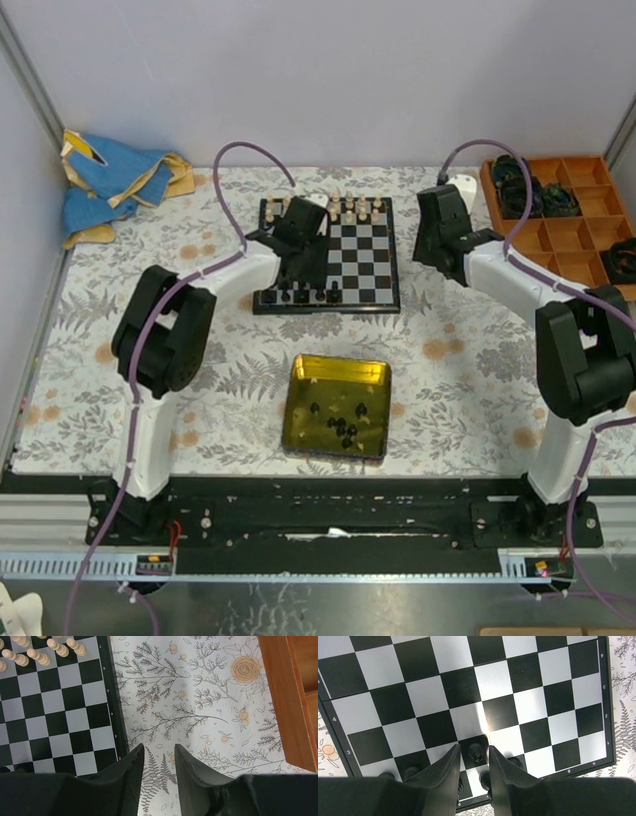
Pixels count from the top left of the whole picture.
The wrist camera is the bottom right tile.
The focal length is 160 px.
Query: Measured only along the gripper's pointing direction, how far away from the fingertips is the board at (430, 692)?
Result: 0.037 meters
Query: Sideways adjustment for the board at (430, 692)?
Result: 0.041 meters to the left
